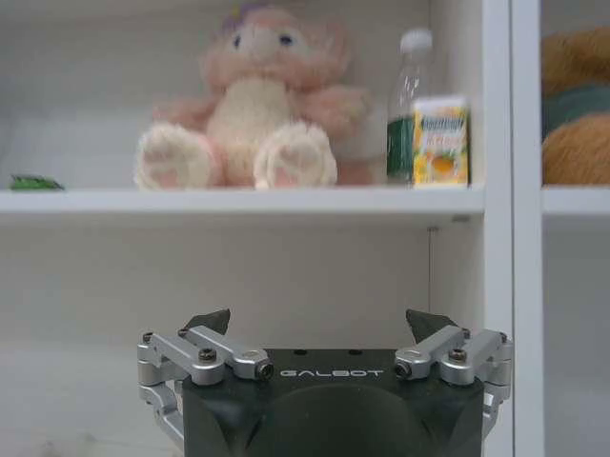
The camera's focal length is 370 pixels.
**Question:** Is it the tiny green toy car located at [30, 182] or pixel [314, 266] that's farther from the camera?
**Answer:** pixel [314, 266]

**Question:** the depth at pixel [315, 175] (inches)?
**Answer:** about 12.4 in

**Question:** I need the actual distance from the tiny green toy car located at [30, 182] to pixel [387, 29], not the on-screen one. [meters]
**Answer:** about 0.482 m

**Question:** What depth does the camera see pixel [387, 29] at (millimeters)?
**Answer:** about 517 mm

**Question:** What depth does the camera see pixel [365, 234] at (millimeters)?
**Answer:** about 512 mm

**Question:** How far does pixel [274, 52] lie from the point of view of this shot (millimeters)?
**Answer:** about 421 mm

